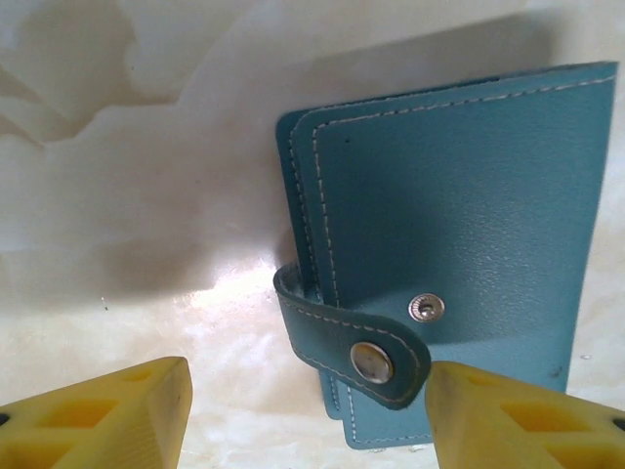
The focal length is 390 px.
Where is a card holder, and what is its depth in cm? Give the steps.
Location: (459, 216)
Edge pixels: (275, 289), (591, 239)
Span in the image = √((591 - 275)² + (289 - 239)²) = 320 px
Real span ≈ 8.0 cm
Distance from the camera = focal length · real span / span in the image = 390 · 8.0 / 320 = 9.8 cm
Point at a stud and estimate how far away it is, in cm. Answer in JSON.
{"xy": [427, 308], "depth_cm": 9.9}
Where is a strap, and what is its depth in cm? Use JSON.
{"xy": [332, 337], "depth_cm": 8.7}
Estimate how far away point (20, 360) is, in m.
0.117
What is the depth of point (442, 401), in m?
0.085
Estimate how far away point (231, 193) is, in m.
0.102
